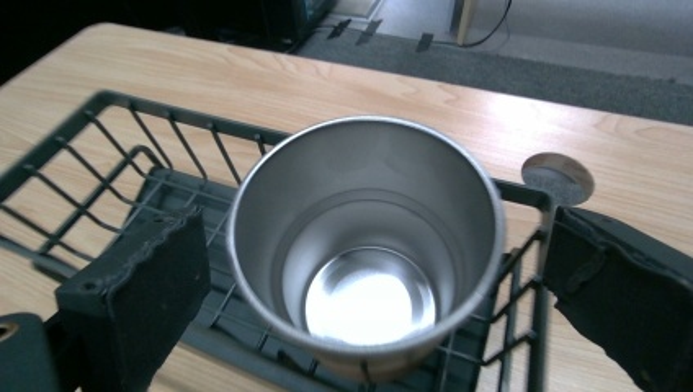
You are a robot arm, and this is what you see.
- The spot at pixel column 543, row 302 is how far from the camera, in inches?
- About 4.0 in
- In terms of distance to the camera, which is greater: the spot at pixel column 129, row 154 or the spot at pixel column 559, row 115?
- The spot at pixel column 559, row 115
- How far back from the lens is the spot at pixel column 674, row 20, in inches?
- About 45.5 in
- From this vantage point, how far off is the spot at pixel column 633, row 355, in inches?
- About 2.6 in
